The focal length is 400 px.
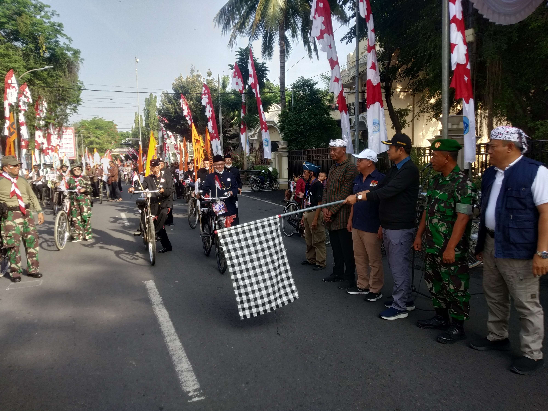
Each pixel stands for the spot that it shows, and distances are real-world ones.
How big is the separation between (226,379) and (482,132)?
1420 centimetres

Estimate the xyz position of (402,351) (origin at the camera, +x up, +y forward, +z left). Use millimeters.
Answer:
(-1333, 3670, -1169)

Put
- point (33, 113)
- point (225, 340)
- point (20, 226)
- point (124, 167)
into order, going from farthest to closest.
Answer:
point (124, 167) > point (33, 113) > point (20, 226) > point (225, 340)

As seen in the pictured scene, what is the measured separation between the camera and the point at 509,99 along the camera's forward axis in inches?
461

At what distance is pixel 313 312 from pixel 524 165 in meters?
2.64

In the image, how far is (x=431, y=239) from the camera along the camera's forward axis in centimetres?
396

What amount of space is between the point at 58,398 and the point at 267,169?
996 inches

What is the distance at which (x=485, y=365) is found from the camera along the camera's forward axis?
3391mm

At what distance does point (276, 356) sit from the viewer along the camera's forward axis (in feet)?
11.9

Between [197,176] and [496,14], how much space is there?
28.3 ft

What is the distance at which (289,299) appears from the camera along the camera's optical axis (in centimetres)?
436

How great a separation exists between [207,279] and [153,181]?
2703mm

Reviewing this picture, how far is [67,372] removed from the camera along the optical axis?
3.43 meters

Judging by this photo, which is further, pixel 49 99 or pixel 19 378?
pixel 49 99

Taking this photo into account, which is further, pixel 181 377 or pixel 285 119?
pixel 285 119

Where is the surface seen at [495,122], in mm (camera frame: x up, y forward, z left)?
(2717, 13219, -7282)

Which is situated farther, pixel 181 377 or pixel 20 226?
pixel 20 226

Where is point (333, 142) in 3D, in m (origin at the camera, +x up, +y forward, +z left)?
(0.86, 5.54, -0.82)

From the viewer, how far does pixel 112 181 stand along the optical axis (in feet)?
64.8

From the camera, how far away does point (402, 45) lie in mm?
15227

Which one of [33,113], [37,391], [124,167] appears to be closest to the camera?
[37,391]

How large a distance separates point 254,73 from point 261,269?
42.2ft

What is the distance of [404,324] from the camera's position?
432cm
